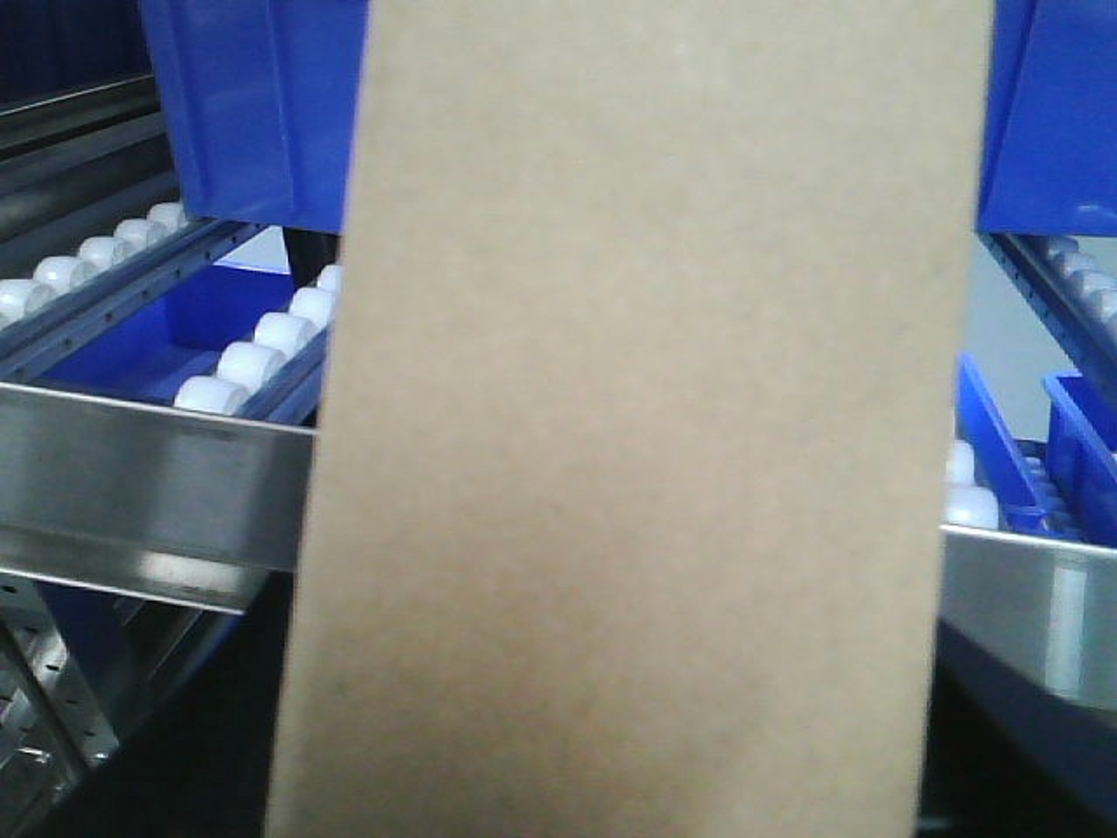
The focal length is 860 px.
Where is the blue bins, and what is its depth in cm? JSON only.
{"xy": [246, 105], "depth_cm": 53.4}
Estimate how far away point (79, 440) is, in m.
0.359
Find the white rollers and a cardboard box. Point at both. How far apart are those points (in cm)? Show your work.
White rollers: at (246, 367), depth ≈ 42.1 cm
Cardboard box: at (646, 421), depth ≈ 7.6 cm
Gap across the image ≈ 15.9 cm
Depth gap = 42.1 - 7.6 = 34.5 cm
Straight-line distance = sqrt(gap across the image^2 + depth gap^2) = sqrt(15.9^2 + 34.5^2) = 38.0 cm
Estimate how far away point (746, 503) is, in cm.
7.6
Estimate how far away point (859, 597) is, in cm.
7.7
